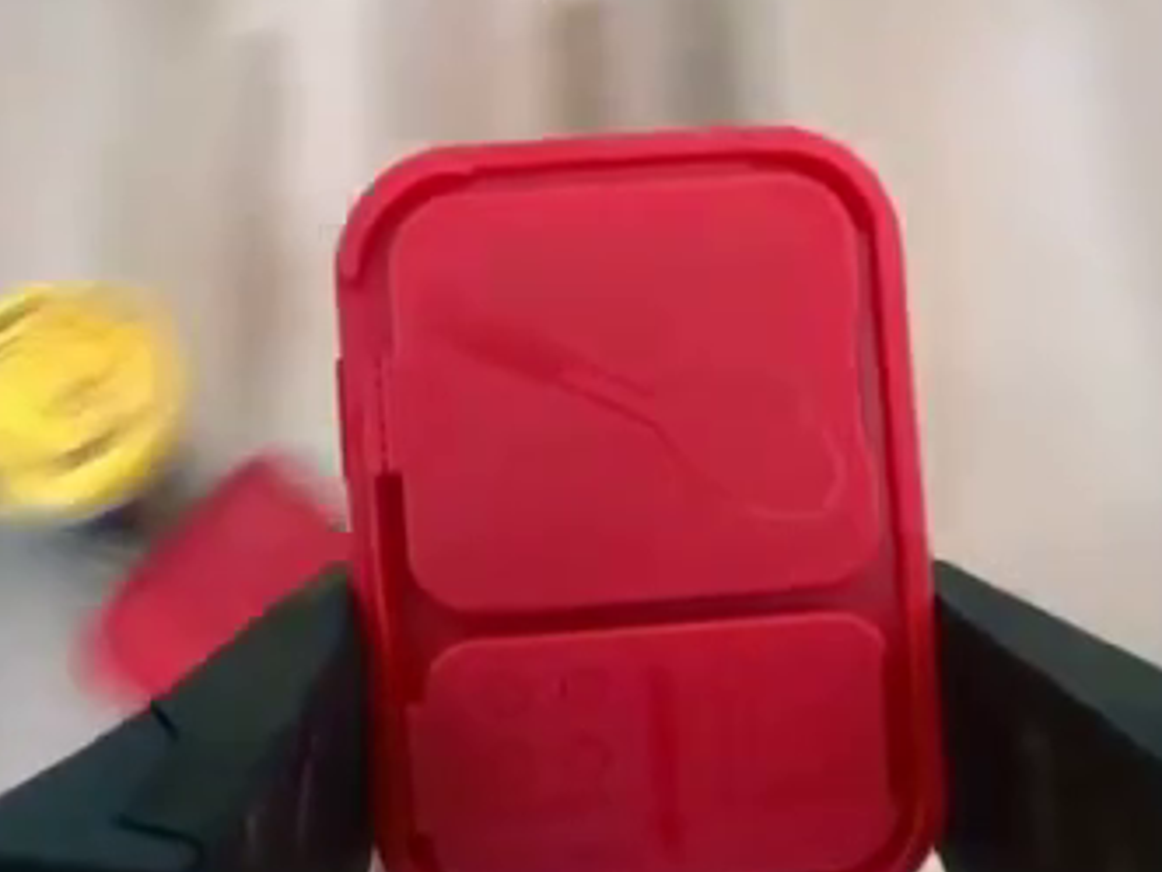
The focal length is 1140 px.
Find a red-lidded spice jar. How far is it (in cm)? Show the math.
Location: (642, 520)
Opposite edges: (355, 559), (923, 511)
Apparent size = √((923 − 355)² + (559 − 511)²) = 570 px
Actual size ≈ 4.6 cm
Depth = focal length × actual size ÷ apparent size = 1140 × 4.6 ÷ 570 = 9.2 cm
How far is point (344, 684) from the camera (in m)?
0.084
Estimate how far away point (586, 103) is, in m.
0.400
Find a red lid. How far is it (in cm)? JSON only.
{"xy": [439, 628], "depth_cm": 9.2}
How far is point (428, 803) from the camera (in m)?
0.090
